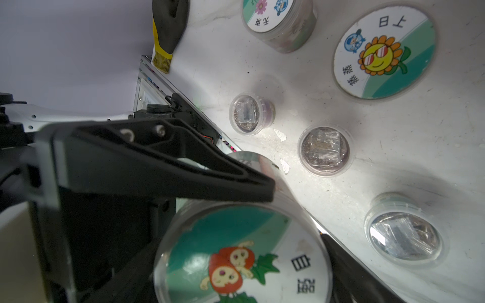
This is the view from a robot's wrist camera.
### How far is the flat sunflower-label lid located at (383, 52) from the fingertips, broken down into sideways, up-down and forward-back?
134mm right, 91mm up, 119mm forward.

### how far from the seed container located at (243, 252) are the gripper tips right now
21mm.

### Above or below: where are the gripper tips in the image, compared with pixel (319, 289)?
Above.

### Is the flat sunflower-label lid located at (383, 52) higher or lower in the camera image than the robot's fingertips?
Higher.

